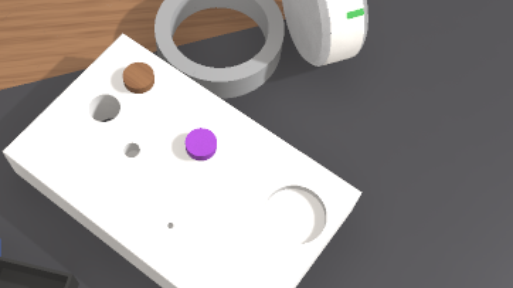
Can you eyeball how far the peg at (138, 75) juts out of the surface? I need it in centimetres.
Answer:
0.7 centimetres.
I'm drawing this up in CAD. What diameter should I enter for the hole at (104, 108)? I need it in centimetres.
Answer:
2.3 centimetres.
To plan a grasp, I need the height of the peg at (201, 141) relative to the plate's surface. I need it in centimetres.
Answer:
0.7 centimetres.
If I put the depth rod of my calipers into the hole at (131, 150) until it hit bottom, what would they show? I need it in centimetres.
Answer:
1.2 centimetres.
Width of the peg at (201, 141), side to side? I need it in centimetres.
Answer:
2.1 centimetres.
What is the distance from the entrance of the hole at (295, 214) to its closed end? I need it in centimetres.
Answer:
0.6 centimetres.
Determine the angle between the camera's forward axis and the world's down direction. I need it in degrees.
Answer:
28°.
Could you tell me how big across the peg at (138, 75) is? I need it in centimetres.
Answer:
2.2 centimetres.
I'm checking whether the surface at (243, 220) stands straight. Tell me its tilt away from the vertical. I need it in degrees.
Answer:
90°.
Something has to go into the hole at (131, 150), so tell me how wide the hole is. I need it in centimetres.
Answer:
1.1 centimetres.
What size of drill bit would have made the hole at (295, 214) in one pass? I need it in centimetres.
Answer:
4.1 centimetres.
